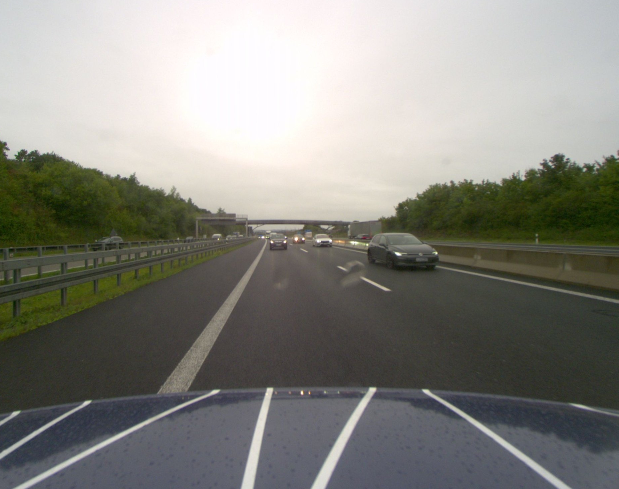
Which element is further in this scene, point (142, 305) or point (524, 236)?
point (524, 236)

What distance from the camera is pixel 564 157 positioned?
138ft

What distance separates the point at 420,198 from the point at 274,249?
47.6 metres

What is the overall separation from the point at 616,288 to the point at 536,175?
4518 cm

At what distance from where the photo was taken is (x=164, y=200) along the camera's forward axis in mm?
70102

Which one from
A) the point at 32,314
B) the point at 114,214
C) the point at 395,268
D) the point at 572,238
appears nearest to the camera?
the point at 32,314

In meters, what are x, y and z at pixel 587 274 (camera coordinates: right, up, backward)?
(6.82, -0.73, -8.63)

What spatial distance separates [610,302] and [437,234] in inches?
2170

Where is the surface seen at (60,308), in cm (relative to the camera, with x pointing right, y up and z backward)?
(-605, -155, -664)

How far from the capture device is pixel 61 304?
7.59 metres

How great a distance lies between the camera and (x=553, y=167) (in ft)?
137

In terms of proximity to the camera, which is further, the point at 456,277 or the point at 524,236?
the point at 524,236

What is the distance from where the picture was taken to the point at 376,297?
8.06m

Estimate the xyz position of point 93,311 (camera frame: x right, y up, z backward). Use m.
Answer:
(-5.10, -1.58, -6.55)

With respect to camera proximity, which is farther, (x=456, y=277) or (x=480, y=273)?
(x=480, y=273)

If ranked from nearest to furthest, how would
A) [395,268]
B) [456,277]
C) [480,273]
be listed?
[456,277]
[480,273]
[395,268]

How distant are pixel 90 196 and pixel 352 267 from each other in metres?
45.2

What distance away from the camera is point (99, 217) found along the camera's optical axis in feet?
139

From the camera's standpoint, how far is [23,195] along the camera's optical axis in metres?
33.5

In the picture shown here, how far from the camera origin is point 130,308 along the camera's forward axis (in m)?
6.74

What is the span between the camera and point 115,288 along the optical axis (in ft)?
31.6

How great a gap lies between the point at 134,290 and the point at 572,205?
43378 mm

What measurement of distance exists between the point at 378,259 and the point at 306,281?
445 cm
